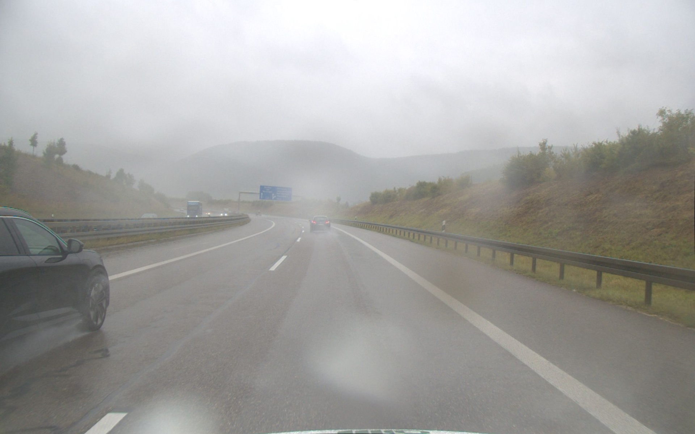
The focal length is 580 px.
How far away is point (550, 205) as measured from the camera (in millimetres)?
32006

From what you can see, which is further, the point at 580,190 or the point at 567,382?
the point at 580,190

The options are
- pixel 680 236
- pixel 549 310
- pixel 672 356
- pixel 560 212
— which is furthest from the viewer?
pixel 560 212

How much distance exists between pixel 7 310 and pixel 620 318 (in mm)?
7980

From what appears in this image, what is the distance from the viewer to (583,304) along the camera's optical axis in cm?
1022

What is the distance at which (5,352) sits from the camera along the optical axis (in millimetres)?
5291

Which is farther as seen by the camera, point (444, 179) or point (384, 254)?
point (444, 179)

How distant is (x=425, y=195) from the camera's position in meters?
76.8

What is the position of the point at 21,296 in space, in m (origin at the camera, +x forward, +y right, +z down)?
(5.54, -3.14, 0.75)

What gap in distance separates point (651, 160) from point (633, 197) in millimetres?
4132

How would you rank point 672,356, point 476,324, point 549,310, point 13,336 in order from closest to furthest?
point 13,336
point 672,356
point 476,324
point 549,310

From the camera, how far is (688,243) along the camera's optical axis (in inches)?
659

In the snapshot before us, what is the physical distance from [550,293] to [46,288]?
30.5ft

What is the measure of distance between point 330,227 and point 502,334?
42343mm

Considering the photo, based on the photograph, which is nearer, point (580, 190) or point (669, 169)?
point (669, 169)

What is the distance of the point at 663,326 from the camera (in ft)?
27.7

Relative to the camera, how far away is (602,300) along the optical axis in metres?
10.8

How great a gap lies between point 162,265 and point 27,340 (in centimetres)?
1290

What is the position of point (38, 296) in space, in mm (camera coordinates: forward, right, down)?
(5968, -3218, 809)

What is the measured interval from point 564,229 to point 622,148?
5684 mm

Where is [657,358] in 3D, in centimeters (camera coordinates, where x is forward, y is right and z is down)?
(648, 337, 154)

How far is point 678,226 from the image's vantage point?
1831 cm

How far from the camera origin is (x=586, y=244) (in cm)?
2223
